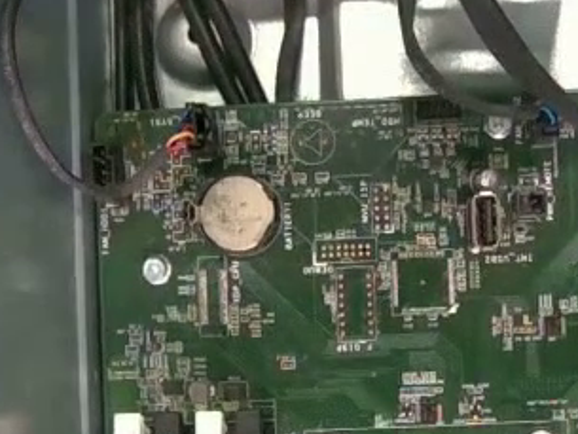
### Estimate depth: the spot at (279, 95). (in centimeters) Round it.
Close to 23 cm.

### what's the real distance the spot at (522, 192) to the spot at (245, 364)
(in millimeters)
About 89 mm, straight-line.

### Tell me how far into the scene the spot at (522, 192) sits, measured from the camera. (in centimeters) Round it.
About 20 cm.

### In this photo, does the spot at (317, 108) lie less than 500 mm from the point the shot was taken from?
yes

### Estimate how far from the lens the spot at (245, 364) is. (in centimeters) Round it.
The depth is 21 cm.

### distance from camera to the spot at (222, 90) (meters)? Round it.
Looks like 0.23 m.

